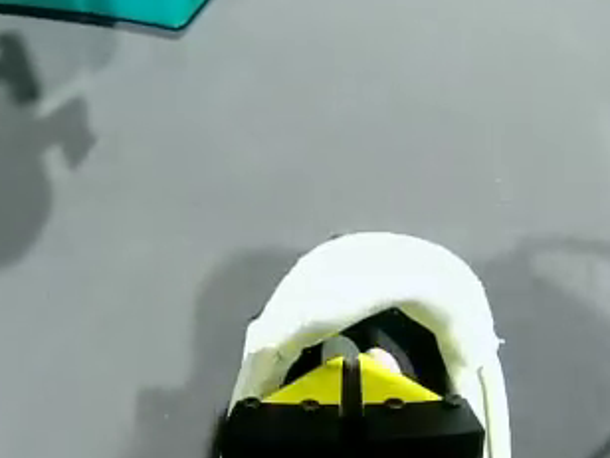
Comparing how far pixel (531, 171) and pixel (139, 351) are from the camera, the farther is pixel (531, 171).
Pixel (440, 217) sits 21.4 cm from the camera.
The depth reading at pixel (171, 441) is 16.8 cm.
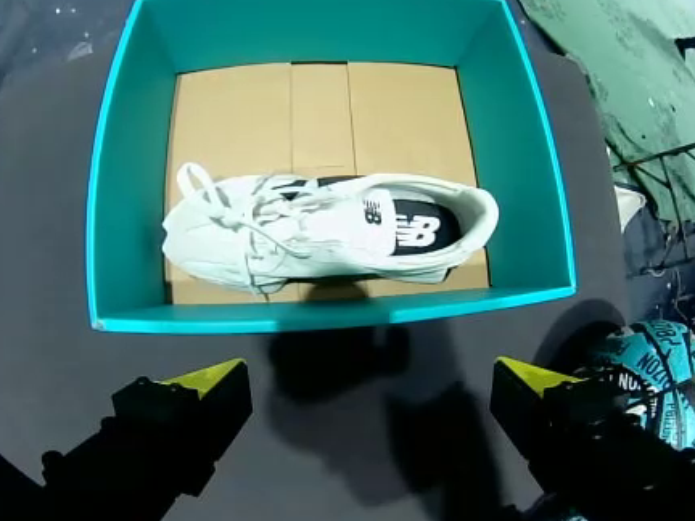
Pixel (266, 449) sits 32.5 cm from the camera.
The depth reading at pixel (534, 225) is 27.4 cm.
